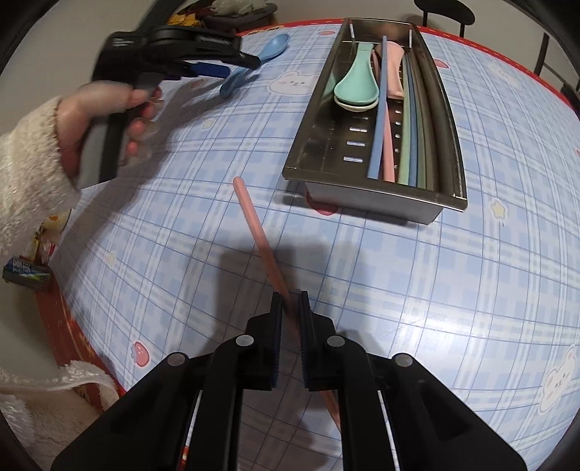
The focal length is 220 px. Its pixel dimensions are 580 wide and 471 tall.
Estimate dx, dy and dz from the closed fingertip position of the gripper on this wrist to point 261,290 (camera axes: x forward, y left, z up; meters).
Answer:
(0.014, 0.019, 0.004)

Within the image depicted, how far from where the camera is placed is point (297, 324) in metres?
0.131

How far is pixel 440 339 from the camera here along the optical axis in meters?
0.102

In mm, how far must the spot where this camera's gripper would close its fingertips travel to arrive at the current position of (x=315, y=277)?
22

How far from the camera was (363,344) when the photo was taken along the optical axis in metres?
0.116

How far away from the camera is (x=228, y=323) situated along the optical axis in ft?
0.467

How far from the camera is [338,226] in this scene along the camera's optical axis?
0.466ft

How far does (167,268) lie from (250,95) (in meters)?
0.206

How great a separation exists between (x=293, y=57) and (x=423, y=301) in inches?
12.34

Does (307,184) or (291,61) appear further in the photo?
(291,61)

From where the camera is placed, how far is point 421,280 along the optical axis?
117mm

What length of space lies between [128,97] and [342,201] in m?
0.195

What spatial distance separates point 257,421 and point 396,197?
166 millimetres

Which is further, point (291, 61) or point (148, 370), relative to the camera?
point (291, 61)

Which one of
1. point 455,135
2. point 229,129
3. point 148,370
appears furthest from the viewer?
point 229,129

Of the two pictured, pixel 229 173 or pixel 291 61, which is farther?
pixel 291 61

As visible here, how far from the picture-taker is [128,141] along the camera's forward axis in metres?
0.145

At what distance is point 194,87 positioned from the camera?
10.64 inches

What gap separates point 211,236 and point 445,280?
0.557ft

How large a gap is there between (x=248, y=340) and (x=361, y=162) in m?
0.138

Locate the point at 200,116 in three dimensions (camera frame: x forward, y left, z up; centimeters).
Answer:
(23.0, 11.0, 15.5)

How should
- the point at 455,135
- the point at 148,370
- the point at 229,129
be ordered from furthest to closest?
the point at 229,129 → the point at 148,370 → the point at 455,135

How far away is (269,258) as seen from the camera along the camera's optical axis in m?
0.148

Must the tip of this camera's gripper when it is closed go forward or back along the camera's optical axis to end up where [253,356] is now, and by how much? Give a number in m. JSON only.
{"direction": "back", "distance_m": 0.059}

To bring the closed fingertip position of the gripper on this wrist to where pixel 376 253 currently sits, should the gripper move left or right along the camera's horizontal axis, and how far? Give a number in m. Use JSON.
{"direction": "right", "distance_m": 0.053}

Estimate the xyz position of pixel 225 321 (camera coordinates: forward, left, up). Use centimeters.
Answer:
(14.3, 4.4, -5.6)

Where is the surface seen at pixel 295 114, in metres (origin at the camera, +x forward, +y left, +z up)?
(0.184, -0.007, 0.118)
